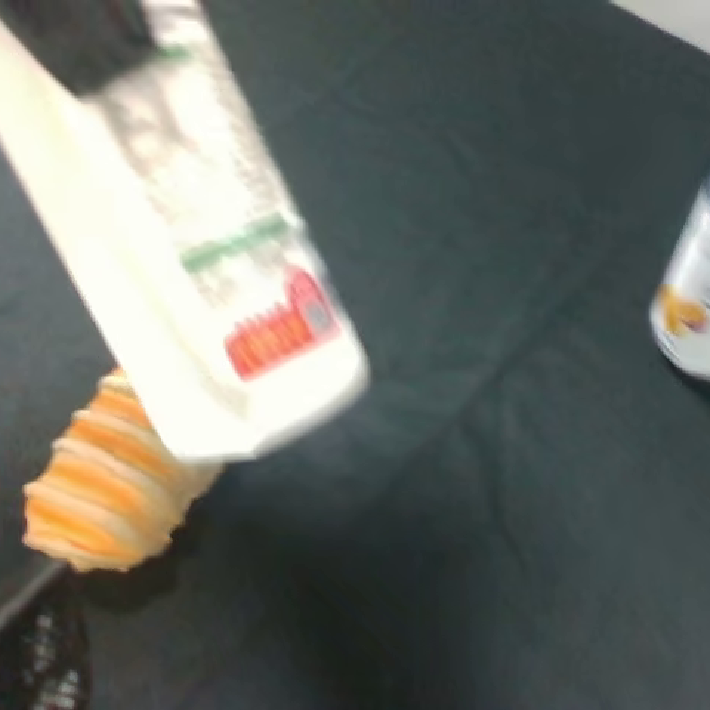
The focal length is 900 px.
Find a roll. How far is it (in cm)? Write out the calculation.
Pixel: (102, 488)
Endpoints: (53, 443), (174, 530)
Size in the image = √((174 − 53)² + (530 − 443)²) = 149 px
Physical size ≈ 6.3 cm
Depth = focal length × physical size ÷ size in the image = 900 × 6.3 ÷ 149 = 38.1 cm
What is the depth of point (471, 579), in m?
0.386
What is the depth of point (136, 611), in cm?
37.6
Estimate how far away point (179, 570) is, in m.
0.385
